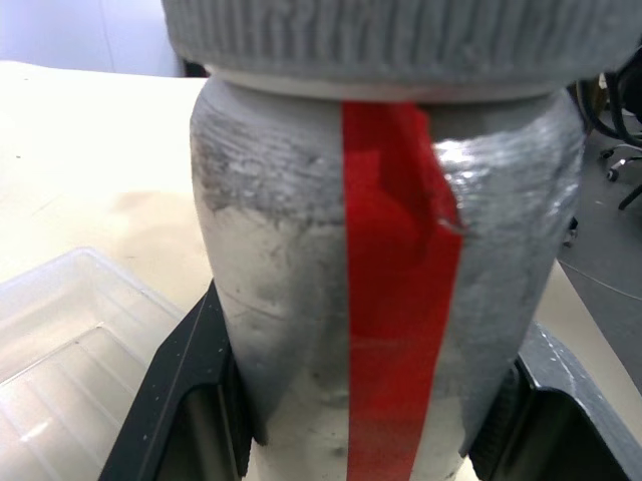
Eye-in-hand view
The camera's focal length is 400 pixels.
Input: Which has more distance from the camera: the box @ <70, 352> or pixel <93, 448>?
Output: The box @ <70, 352>
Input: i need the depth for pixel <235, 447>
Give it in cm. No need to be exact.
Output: Around 6 centimeters
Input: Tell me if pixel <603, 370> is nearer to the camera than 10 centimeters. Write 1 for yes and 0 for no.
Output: 0
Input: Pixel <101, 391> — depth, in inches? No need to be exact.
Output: Around 8 inches
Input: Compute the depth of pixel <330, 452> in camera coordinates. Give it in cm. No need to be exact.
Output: Around 6 centimeters
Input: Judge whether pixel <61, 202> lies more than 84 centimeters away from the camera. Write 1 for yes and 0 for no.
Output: 0
